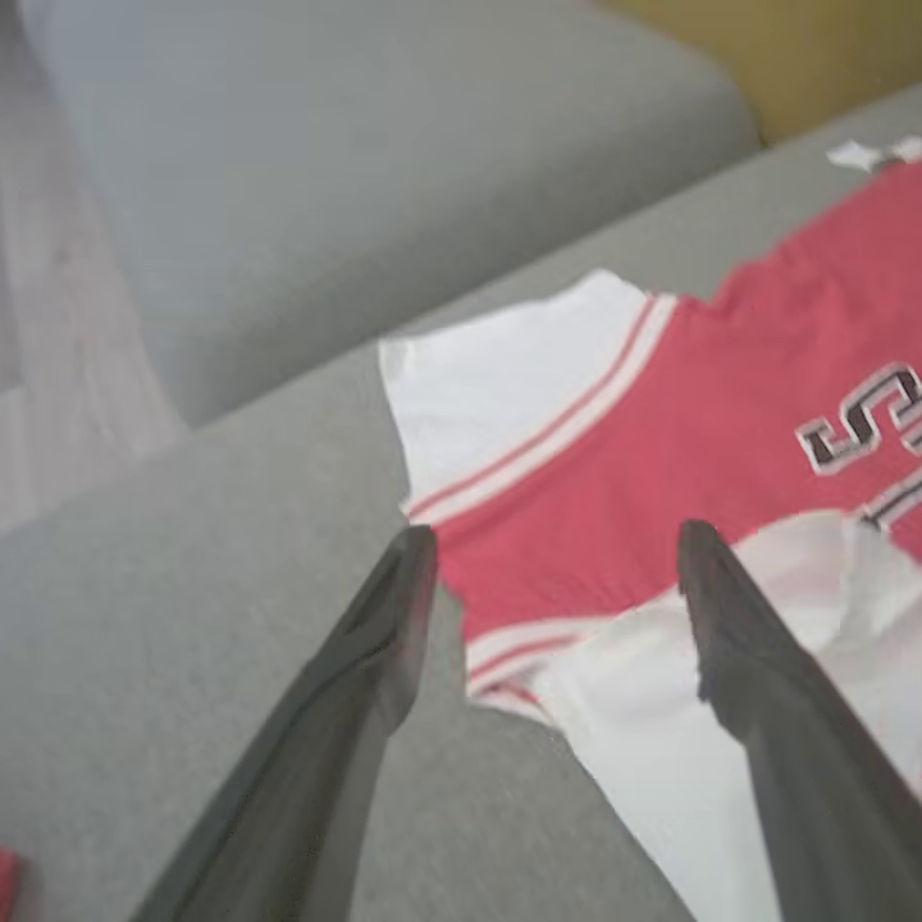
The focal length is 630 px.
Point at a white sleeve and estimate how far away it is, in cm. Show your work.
Pixel: (487, 375)
Endpoints: (396, 420), (623, 348)
Size in pixels = sqrt((623 - 396)^2 + (420 - 348)^2) = 238 px
Real size: about 11.0 cm
Depth = focal length * real size / size in pixels = 630 * 11.0 / 238 = 29.1 cm
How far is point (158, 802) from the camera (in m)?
0.20
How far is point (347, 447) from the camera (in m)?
0.29
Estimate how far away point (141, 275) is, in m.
0.47
